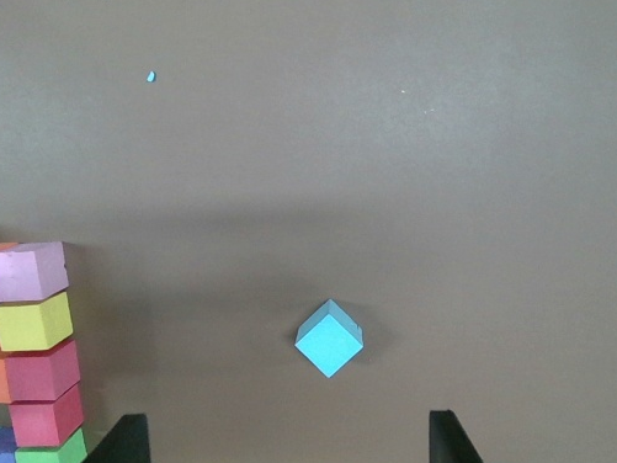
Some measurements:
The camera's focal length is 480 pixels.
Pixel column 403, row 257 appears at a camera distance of 60.0 cm.
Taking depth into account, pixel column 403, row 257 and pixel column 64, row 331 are 45.8 cm apart.
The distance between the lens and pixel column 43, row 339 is 59.6 cm.
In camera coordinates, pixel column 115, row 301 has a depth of 64.4 cm.
